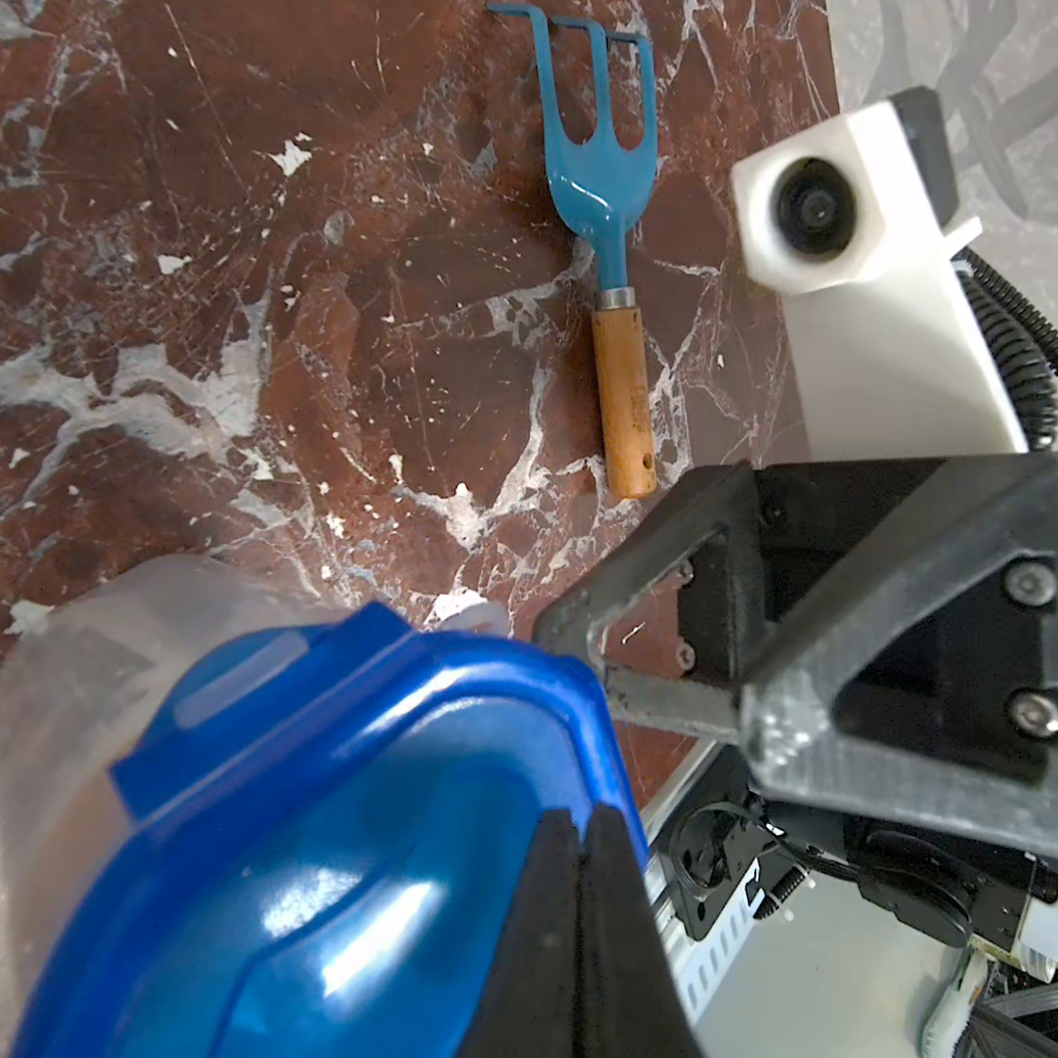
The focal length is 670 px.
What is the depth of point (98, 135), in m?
0.177
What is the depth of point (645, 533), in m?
0.151
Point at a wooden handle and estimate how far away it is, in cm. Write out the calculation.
Pixel: (614, 325)
Edges: (616, 309), (633, 497)
Span in the image = √((633 - 616)² + (497 - 309)²) = 189 px
Physical span ≈ 7.9 cm
Depth = focal length · physical span / span in the image = 670 · 7.9 / 189 = 28.0 cm
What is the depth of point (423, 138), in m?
0.245
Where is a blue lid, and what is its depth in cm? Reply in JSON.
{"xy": [341, 777], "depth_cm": 7.6}
